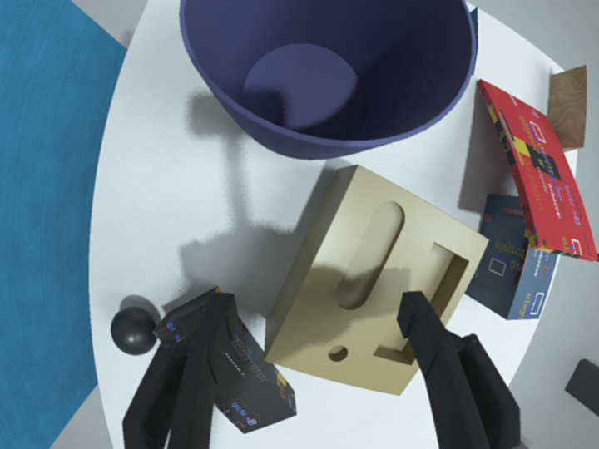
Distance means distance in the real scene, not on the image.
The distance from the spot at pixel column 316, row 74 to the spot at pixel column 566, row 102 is 11.1 inches.
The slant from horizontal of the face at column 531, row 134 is 32 degrees.
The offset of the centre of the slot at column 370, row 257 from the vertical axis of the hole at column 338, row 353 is 2.7 inches.
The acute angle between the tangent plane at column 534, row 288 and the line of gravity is 90 degrees.
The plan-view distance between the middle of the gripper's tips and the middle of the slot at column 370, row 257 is 1.6 inches.
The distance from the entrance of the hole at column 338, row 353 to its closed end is 0.4 inches.
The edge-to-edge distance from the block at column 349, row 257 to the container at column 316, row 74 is 0.3 inches.
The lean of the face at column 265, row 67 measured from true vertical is 90 degrees.
